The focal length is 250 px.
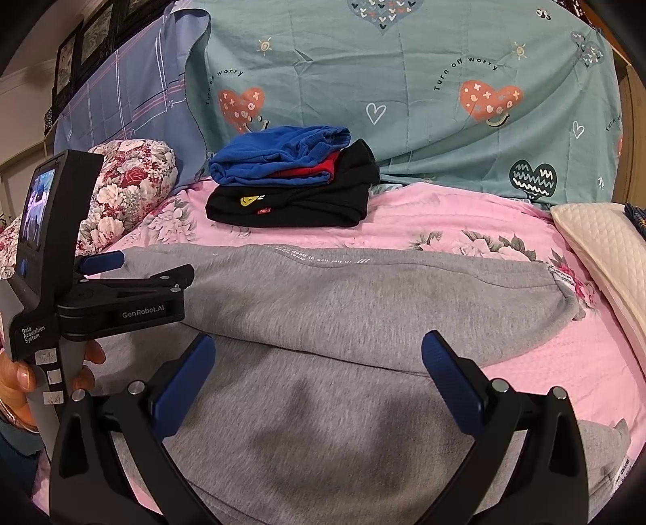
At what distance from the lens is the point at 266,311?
210 mm

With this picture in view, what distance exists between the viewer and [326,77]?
43.5 centimetres

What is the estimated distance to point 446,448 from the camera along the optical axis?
0.121 m

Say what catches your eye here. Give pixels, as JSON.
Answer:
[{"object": "cream quilted cushion", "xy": [602, 250]}]

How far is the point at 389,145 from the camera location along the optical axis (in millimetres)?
475

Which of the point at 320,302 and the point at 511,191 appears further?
the point at 511,191

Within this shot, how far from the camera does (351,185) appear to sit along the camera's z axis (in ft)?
1.149

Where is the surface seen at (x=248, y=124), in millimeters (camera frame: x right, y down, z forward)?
(-183, -353, 546)

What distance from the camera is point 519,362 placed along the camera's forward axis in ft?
0.565

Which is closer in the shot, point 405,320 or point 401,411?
point 401,411

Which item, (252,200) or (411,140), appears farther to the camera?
(411,140)

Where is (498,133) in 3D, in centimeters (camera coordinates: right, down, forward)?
(39.9, -28.9, 39.0)

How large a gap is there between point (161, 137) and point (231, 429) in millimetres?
809

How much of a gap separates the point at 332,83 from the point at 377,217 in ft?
1.095

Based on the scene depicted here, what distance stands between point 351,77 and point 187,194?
1.560 ft

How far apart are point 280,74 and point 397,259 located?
1.639 ft

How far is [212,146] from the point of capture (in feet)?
2.024

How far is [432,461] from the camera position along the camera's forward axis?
115 mm
